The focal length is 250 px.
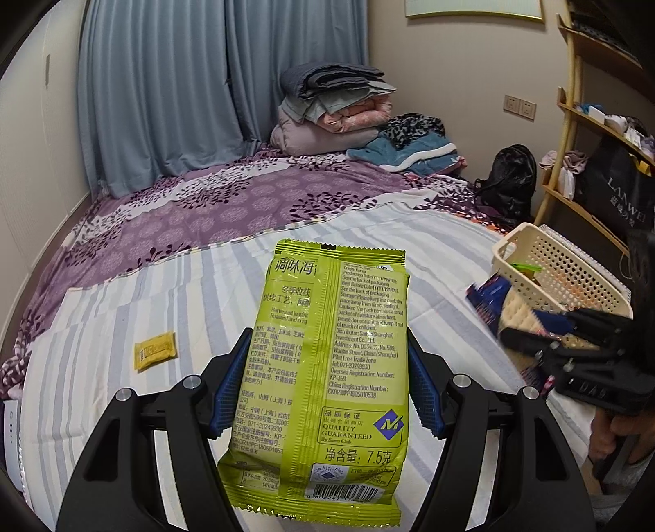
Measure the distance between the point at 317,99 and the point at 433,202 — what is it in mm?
785

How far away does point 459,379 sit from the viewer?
0.237 feet

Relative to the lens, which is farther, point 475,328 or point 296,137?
point 296,137

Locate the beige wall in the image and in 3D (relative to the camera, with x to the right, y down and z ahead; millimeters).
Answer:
[459, 74], at (707, -1019, 882)

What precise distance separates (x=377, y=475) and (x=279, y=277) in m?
0.092

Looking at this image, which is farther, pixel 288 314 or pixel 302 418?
pixel 288 314

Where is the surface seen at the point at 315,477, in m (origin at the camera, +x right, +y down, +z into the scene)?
(-0.003, 0.073, 0.066)

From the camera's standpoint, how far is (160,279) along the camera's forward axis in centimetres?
51.3

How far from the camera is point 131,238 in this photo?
68.3 centimetres

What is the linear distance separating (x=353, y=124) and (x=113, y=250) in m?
1.260

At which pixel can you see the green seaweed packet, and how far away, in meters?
[327, 359], 0.089 meters

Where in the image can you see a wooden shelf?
[593,122]

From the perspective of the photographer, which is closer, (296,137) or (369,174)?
(369,174)

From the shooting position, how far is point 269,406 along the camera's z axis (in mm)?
78

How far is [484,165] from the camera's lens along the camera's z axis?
103.2 centimetres

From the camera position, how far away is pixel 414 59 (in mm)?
1067

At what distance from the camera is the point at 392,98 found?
53.59 inches

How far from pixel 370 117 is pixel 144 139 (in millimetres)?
1238

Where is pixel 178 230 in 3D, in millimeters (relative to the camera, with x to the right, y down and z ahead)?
(-473, -123, 710)

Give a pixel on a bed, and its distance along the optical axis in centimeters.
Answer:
(195, 286), 42.4 centimeters

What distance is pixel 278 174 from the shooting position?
1077 mm
